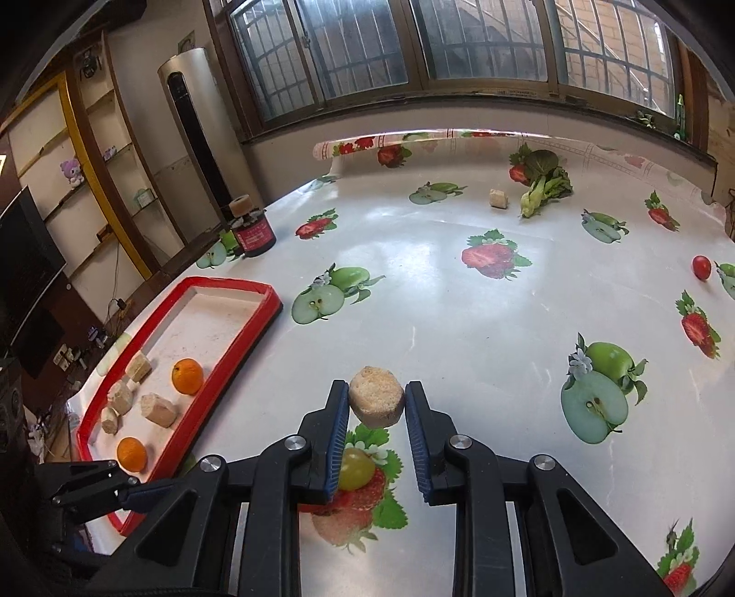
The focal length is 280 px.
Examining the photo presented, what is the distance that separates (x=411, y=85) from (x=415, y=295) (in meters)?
1.343

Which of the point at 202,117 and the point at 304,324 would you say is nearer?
the point at 304,324

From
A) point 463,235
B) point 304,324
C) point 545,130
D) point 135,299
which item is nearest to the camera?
point 304,324

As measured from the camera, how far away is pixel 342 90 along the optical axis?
50.86 inches

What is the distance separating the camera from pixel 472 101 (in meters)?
0.876

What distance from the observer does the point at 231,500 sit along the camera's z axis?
6.2 cm

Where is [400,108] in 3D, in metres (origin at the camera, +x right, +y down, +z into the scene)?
(0.119, -0.972, 1.059)

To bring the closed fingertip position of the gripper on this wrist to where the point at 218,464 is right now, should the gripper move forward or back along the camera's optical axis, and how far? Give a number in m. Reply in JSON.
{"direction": "back", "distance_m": 0.065}

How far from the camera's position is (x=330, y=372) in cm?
22.3

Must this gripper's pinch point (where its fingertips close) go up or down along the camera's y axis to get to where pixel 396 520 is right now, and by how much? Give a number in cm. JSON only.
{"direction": "down", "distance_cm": 8.5}

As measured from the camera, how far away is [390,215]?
0.389 m

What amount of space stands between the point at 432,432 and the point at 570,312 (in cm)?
19.7

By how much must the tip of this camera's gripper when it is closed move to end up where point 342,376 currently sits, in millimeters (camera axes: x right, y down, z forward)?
(-26, 10, 88)

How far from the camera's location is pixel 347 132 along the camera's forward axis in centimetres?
129.2

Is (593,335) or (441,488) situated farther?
(593,335)

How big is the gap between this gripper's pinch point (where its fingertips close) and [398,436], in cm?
6.4

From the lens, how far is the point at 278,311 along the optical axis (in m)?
0.292

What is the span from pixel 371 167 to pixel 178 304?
0.447 meters

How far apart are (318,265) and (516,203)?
11.43 inches

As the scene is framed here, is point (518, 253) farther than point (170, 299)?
No

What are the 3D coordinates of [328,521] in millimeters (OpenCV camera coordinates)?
(-29, 128, 141)

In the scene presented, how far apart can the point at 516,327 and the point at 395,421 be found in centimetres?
14.4

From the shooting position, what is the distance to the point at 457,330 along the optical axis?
0.731ft

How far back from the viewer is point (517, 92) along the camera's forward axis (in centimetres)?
77.9

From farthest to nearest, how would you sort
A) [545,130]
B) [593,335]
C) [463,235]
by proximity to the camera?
[545,130], [463,235], [593,335]

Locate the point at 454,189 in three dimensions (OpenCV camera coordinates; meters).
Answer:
(0.128, -0.206, 0.414)

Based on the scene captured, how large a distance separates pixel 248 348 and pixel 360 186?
0.386m
